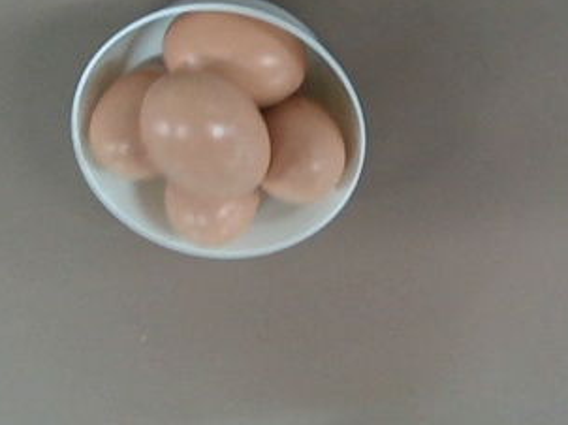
Input: How far does the bowl at pixel (277, 237) lie from the point of view of this shot (centimetres)?
Output: Around 33.1 centimeters.
Input: The point at (467, 200) farther than the point at (204, 226) by (centimetres)?
Output: Looks like 5.6 centimeters.
Input: Say the depth of the point at (104, 388). I need it in centimetres.
Output: I'd say 46.0 centimeters.
Input: Is it the point at (91, 149) or the point at (326, 296) that's farther from the camera?
Output: The point at (326, 296) lies farther out.
